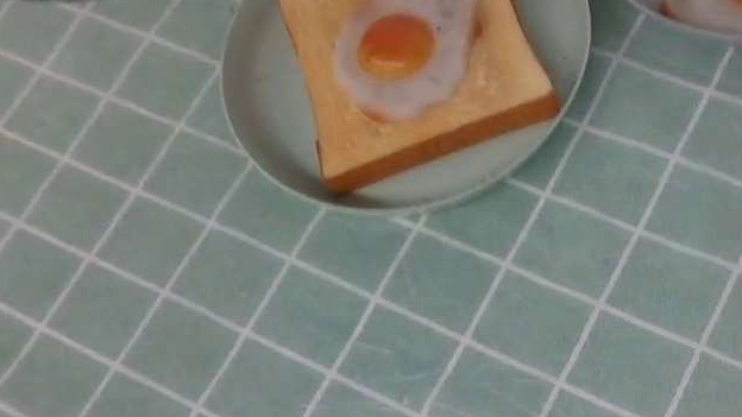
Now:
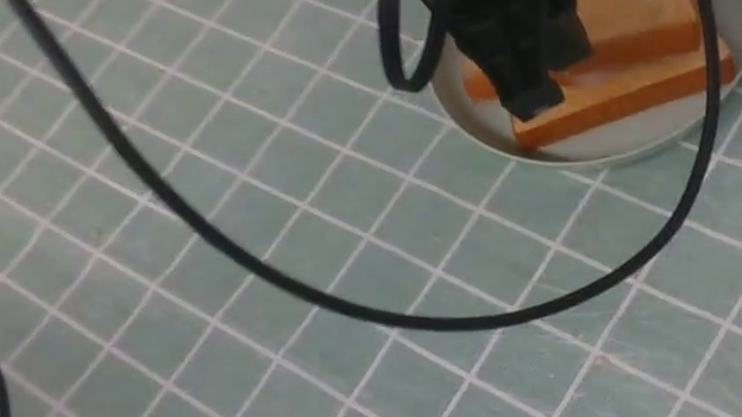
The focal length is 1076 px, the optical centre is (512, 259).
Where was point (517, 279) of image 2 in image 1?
[335, 338]
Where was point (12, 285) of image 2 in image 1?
out of view
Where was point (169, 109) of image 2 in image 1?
out of view
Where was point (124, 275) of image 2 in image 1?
out of view
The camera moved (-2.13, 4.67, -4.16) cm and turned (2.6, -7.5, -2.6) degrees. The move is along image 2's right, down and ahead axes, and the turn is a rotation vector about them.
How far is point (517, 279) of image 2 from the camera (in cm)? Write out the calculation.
In image 1: (335, 338)
Lens distortion: small
Corrected for the turn = (335, 338) rotated by (-2.6, 7.5, 2.6) degrees = (472, 381)
Shift in y = 381 - 279 = 102 px
Pixels from centre = 381 - 259 = 122 px
Depth = (focal length * move down - pixels from centre * move ahead) / shift = (1076 * 4.67 - 122 * (-4.16)) / 102 = (5024.92 - (-507.52)) / 102 = 5532.44 / 102 = 54.2 cm
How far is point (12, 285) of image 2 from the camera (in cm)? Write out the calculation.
In image 1: out of view, so can't triangulate
Depth by eye ≈ 63.7 cm
